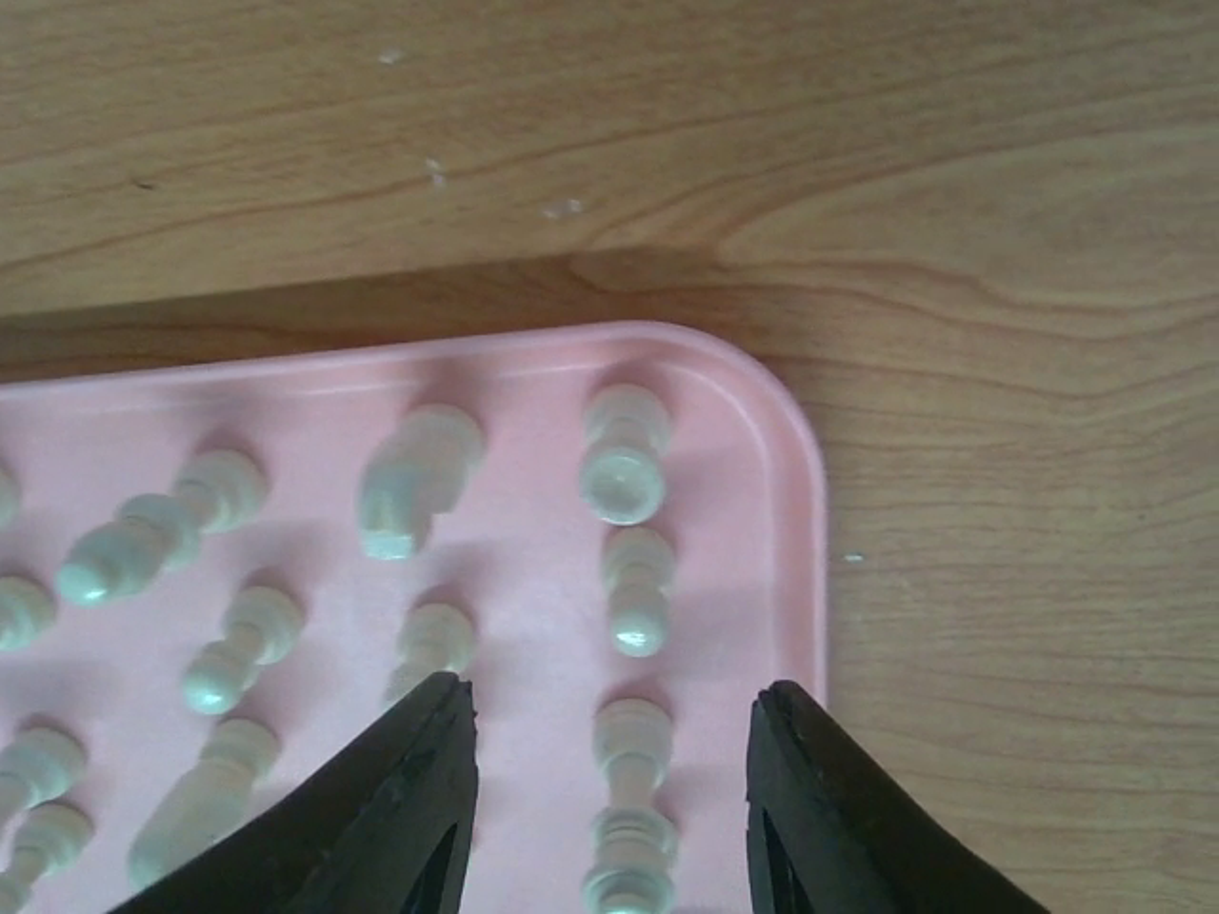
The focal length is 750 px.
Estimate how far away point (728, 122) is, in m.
0.126
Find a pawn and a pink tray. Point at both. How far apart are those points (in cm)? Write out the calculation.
Pawn: pixel (263, 619), depth ≈ 15.3 cm
Pink tray: pixel (86, 442), depth ≈ 15.0 cm
Offset in the image plane ≈ 5.0 cm
Depth offset = 15.3 - 15.0 = 0.3 cm
Straight-line distance = √(offset in the image plane² + depth offset²) = √(5.0² + 0.3²) = 5.0 cm
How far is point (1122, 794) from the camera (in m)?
0.171
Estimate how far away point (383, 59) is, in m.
0.125
